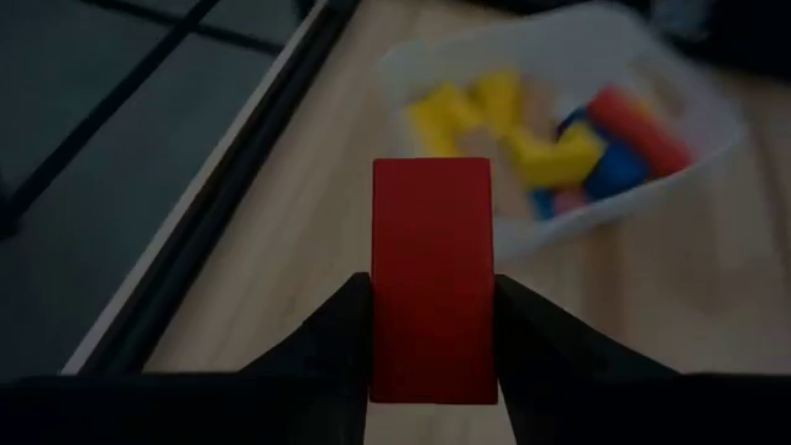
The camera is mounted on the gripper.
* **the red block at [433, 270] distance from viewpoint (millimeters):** 92
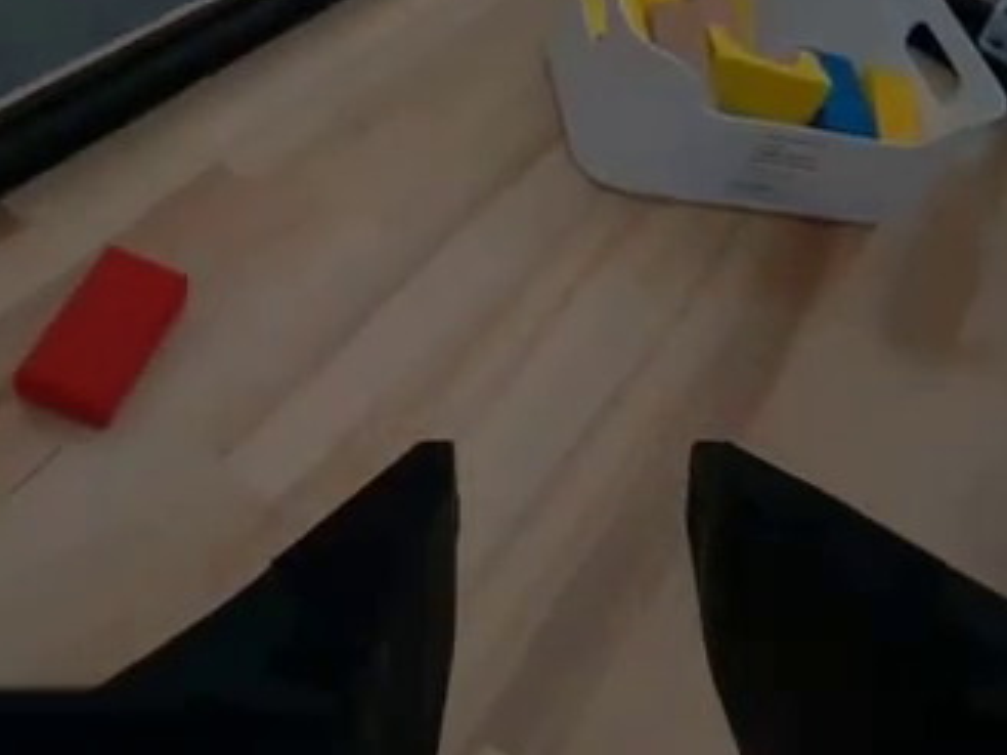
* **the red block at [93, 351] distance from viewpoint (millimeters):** 322
